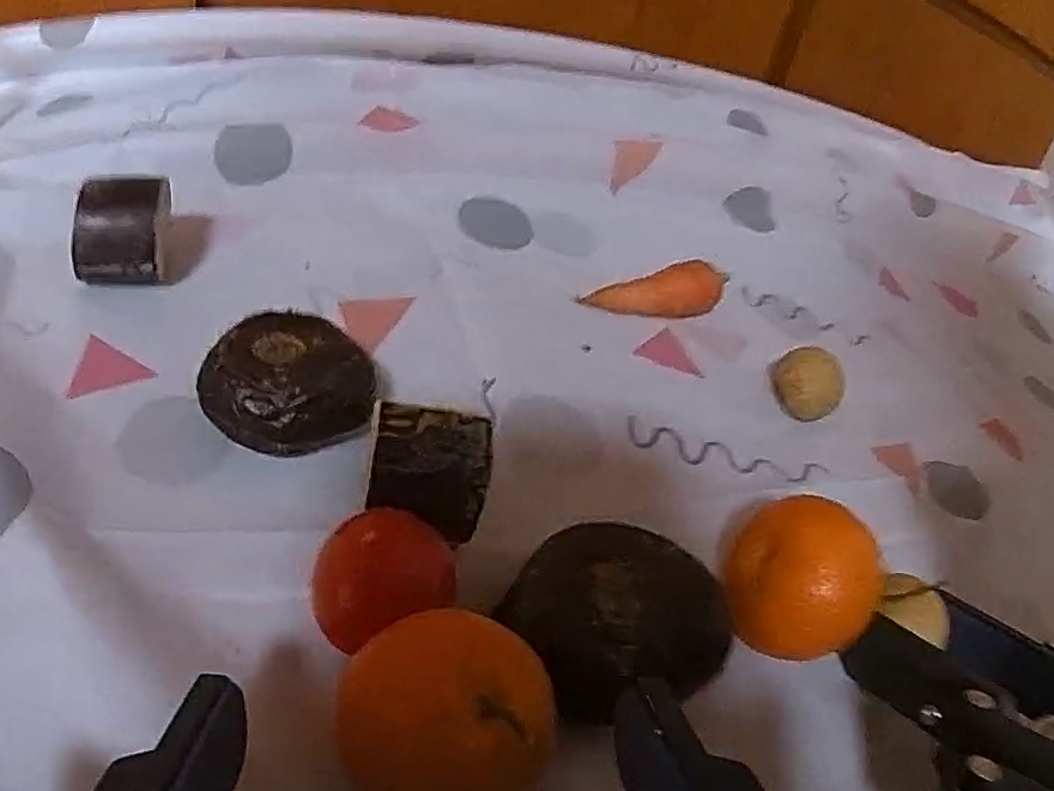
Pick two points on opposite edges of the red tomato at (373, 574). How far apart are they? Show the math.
Physical size ≈ 3.0 cm
Opposite edges: (310, 606), (446, 539)
Apparent size = sqrt((446 - 310)^2 + (606 - 539)^2) = 152 px
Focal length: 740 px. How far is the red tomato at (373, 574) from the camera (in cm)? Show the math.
Distance = focal length * physical size / apparent size = 740 * 3.0 / 152 = 14.6 cm
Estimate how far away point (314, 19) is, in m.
0.344
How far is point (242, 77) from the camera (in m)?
0.323
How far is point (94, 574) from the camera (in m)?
0.142
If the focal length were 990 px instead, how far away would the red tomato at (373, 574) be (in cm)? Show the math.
Distance = focal length * physical size / apparent size = 990 * 3.0 / 152 = 19.5 cm
